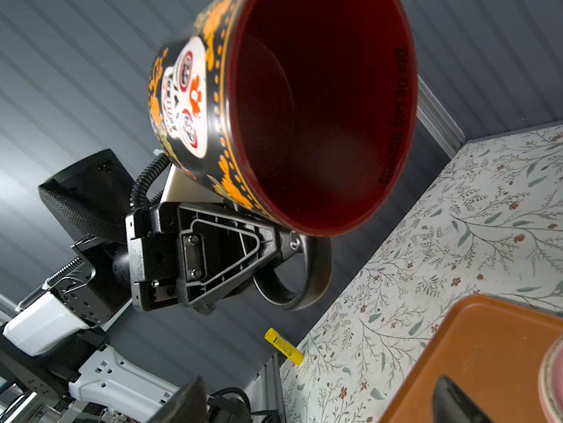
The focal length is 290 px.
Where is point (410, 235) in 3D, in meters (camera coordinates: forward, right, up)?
(0.627, 0.293, -0.051)

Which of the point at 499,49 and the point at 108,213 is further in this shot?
the point at 499,49

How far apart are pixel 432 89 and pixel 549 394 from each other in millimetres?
744

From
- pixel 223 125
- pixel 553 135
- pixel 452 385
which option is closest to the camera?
pixel 452 385

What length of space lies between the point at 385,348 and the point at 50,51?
86.6cm

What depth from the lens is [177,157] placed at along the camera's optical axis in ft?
0.491

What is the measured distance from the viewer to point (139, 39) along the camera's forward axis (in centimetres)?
71.0

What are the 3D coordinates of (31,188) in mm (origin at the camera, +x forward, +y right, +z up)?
(720, -533, 45)

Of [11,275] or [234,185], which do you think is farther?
[11,275]

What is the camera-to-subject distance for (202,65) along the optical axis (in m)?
0.107

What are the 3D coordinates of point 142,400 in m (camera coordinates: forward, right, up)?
(0.457, -0.201, -0.264)

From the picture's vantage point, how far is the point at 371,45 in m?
0.143

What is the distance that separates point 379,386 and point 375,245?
429 mm

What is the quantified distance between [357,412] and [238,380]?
46.6cm

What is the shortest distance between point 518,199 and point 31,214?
0.970m

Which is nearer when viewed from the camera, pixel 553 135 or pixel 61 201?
pixel 61 201

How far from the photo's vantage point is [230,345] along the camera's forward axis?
0.785 metres

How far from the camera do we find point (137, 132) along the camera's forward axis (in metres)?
0.726

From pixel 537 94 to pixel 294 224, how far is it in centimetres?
65.6

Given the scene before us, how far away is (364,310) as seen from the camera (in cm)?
57.8

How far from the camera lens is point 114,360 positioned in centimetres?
48.5

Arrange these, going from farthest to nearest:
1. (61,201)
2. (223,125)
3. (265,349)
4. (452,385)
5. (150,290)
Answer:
(265,349) > (61,201) > (150,290) > (223,125) > (452,385)

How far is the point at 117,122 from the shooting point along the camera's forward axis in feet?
2.367
